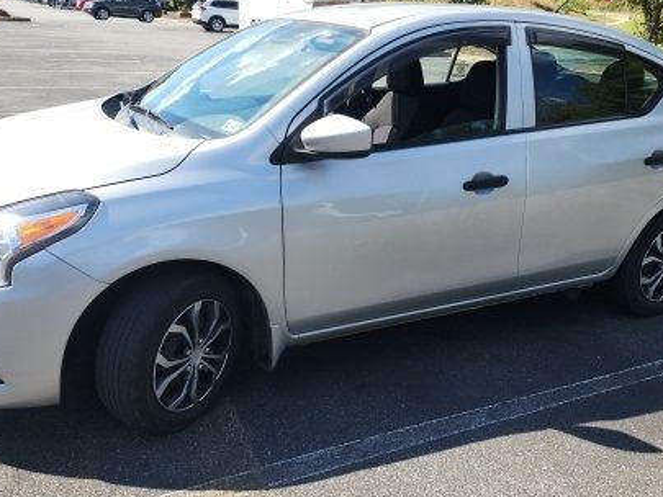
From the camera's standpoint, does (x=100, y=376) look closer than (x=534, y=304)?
Yes

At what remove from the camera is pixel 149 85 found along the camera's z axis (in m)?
4.54

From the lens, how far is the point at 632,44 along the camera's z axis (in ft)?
14.8

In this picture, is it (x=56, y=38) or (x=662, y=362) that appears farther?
(x=56, y=38)

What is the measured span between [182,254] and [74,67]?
54.9 ft

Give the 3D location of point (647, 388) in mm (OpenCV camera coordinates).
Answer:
(1540, 682, 3947)

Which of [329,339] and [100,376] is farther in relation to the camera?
[329,339]

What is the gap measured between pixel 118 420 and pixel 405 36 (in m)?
2.10

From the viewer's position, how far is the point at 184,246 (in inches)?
124

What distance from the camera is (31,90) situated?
563 inches

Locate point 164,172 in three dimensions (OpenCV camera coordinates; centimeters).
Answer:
(-64, -29, 322)

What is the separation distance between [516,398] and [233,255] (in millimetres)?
1520

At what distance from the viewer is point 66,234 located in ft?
9.77

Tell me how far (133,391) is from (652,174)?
9.67 ft

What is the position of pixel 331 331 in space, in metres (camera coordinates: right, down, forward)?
(0.00, 0.37, 3.67)

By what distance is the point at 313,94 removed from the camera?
11.4ft

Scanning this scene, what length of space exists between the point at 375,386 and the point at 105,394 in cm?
127

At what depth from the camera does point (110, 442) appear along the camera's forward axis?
3.33 m

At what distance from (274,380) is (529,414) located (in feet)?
3.93

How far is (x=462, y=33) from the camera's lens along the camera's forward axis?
392 centimetres

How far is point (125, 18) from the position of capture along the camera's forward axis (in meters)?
53.3

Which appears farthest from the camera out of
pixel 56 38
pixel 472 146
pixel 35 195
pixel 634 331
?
pixel 56 38

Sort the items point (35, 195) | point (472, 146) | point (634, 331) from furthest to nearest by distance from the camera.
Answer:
point (634, 331) > point (472, 146) > point (35, 195)
